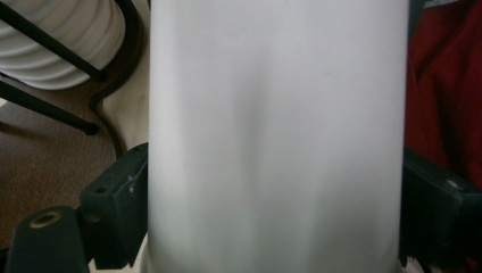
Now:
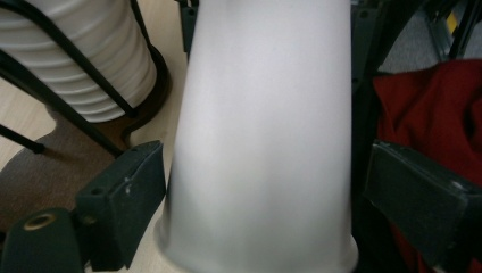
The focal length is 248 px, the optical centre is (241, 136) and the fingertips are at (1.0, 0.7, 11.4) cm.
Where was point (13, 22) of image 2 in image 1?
out of view
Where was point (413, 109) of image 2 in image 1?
[441, 55]
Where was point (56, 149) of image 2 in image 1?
[14, 125]
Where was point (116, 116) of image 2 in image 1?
[79, 81]
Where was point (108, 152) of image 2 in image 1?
[76, 128]
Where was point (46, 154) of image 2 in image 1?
[3, 130]
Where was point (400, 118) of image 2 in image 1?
[424, 67]
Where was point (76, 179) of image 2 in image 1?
[43, 158]
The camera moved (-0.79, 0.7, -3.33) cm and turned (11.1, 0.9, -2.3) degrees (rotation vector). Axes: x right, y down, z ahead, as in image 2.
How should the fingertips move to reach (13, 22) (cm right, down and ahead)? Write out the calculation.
In image 1: out of view, so can't triangulate
Estimated depth ~ 11.3 cm
Right of the camera ~ -10.5 cm
Down from the camera ~ -5.3 cm
From the fingertips = (right, down, depth) - fingertips = (-10.5, -5.3, 11.3) - (1.0, 0.7, 11.4) = (-11.5, -6.0, -0.1) cm
Between the fingers? no
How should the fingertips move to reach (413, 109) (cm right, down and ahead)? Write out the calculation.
In image 1: (441, 55)
Lens distortion: small
With the camera's turn undone = (441, 55) rotated by (-11.1, -0.9, 2.3) degrees = (429, 114)
Shift in x = 429 - 413 = 16 px
Pixels from centre = 429 - 241 = 188 px
Depth = (focal length * move right - pixels from centre * move ahead) / shift = (248 * (-0.79) - 188 * (-3.33)) / 16 = (-195.92 - (-626.04)) / 16 = 430.12 / 16 = 26.9 cm
Right of the camera ~ 18.9 cm
Down from the camera ~ -3.0 cm
From the fingertips = (right, down, depth) - fingertips = (18.9, -3.0, 26.9) - (1.0, 0.7, 11.4) = (17.9, -3.7, 15.5) cm
Between the fingers? no
